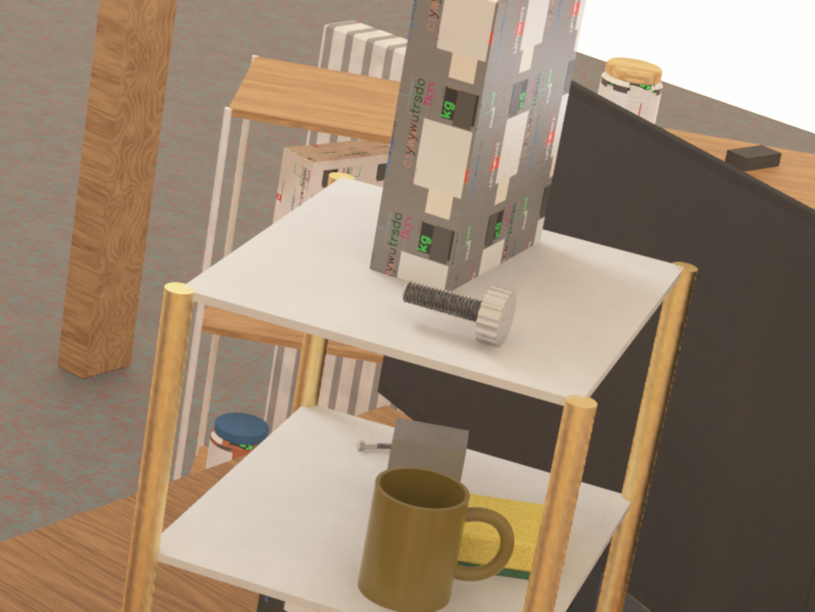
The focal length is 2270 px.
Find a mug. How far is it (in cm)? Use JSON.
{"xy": [422, 540], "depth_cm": 152.2}
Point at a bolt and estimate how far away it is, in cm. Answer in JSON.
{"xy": [372, 445], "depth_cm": 177.4}
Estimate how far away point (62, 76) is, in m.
5.86
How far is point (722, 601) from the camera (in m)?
1.80
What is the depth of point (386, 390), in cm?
219.7
